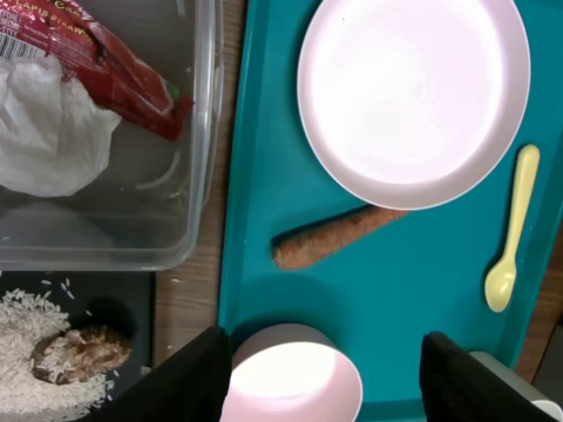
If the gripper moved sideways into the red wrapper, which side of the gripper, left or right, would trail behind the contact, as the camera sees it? right
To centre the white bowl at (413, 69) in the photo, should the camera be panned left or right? right
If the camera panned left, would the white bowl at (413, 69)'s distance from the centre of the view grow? yes
